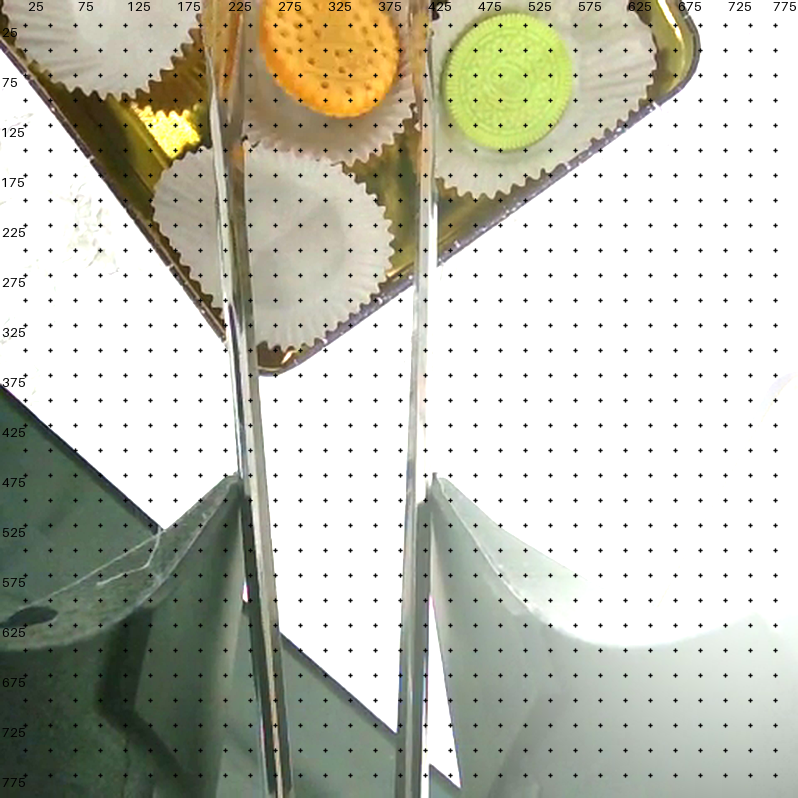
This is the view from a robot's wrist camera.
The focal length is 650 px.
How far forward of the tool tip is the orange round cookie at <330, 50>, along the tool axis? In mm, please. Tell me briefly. About 133 mm.
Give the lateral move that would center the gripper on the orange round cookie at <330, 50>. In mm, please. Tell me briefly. Estimate: 1 mm to the left.
